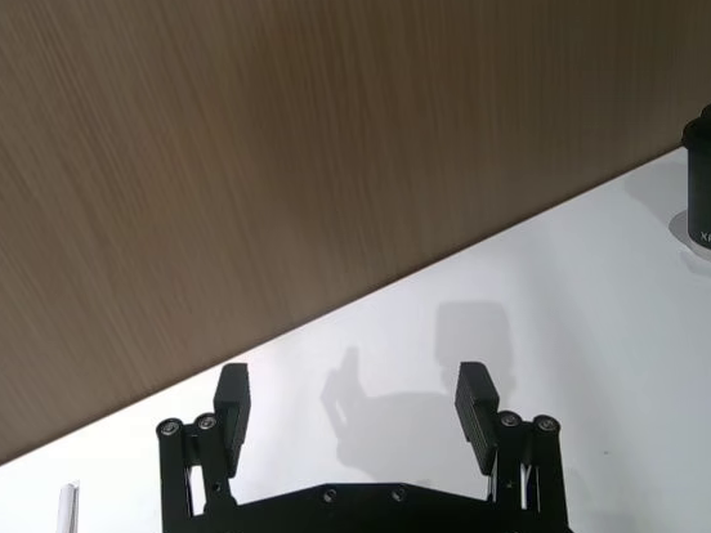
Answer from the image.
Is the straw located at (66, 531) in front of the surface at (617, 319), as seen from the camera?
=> yes
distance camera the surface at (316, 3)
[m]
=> Looks like 0.335m.
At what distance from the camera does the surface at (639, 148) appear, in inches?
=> Around 21.8in.
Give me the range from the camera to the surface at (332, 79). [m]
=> Looks like 0.359m.
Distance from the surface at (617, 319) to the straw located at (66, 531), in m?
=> I get 0.368m.
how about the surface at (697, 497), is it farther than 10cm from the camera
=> yes
